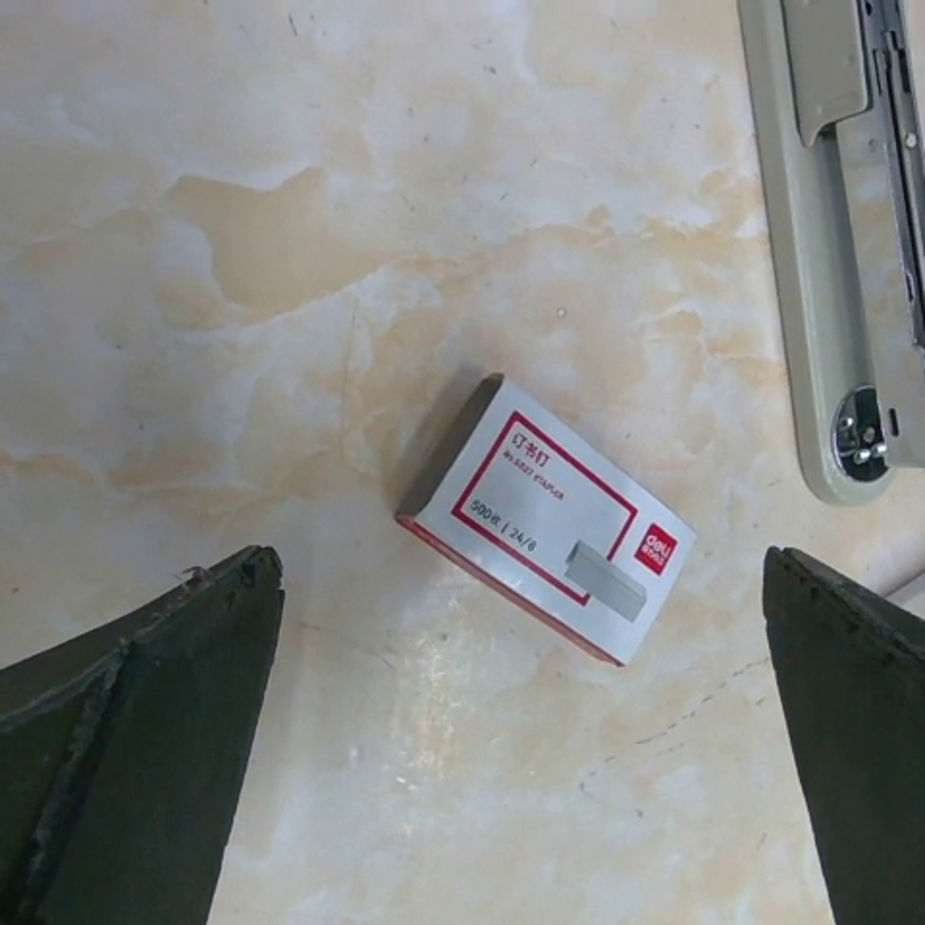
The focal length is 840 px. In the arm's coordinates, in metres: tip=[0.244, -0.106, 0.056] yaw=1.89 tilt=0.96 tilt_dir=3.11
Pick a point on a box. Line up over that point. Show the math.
Box: at (521, 505)
Going straight down, the gripper lands at: (451, 553)
Offset right in the image ≈ 0.016 m
Offset up in the image ≈ 0.010 m
Image right, in the arm's axes = (cos(yaw), sin(yaw)) = (cos(1.89), sin(1.89)) = (-0.314, 0.949)
Image up, in the arm's axes = (-sin(yaw), cos(yaw)) = (-0.949, -0.314)
Move = offset right · image right + offset up · image up = 0.016 · (-0.314, 0.949) + 0.010 · (-0.949, -0.314) = (-0.015, 0.012) m
Goal = tip + move = (0.244, -0.106) + (-0.015, 0.012) = (0.229, -0.094) m
Distance to move = √((-0.015)² + 0.012²) = 0.019 m
Lined up to begin with (within 0.02 m)? 0.019 < 0.02, so yes
